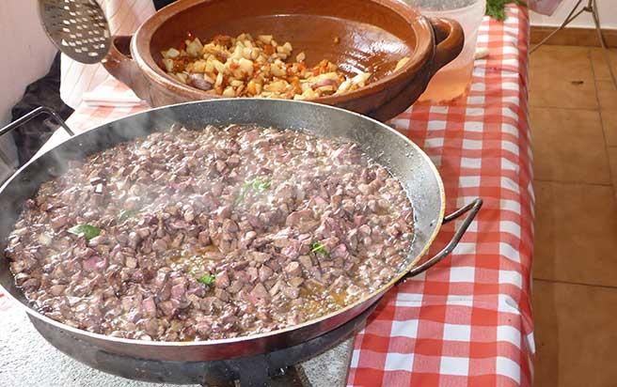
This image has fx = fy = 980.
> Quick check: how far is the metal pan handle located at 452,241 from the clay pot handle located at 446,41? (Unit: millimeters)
423 mm.
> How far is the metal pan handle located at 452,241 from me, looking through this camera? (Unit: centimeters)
104.2 cm.
